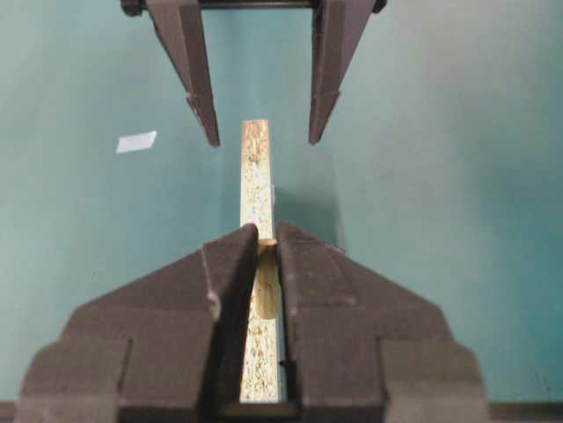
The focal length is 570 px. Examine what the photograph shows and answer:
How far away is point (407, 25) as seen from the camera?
550 mm

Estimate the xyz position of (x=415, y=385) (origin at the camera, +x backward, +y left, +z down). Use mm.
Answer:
(-77, -19, 22)

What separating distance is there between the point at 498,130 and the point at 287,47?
210 mm

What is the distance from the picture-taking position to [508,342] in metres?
0.29

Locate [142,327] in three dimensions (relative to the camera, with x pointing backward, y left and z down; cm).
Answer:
(-8.6, 2.0, 1.6)

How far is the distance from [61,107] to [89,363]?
437 millimetres

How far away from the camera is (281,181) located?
38.8 centimetres

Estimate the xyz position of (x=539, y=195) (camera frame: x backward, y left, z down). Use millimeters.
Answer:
(-366, -168, -15)

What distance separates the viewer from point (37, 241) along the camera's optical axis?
35.8 centimetres

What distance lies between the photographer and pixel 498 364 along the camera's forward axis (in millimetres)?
279

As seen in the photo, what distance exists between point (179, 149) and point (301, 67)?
0.15m

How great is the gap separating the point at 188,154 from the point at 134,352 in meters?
0.34

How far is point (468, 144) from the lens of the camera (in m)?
0.41

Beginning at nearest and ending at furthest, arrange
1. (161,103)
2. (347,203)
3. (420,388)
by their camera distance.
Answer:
1. (420,388)
2. (347,203)
3. (161,103)

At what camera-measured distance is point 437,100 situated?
45.3 centimetres

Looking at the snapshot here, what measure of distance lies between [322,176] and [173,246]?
11.2cm

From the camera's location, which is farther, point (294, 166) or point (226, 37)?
point (226, 37)

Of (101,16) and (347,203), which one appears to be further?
(101,16)

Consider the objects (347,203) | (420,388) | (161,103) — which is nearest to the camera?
(420,388)

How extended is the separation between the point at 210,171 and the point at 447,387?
0.34 metres

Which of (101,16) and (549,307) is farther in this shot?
(101,16)

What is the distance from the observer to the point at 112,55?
53.2 centimetres

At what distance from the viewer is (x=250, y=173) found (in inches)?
12.52
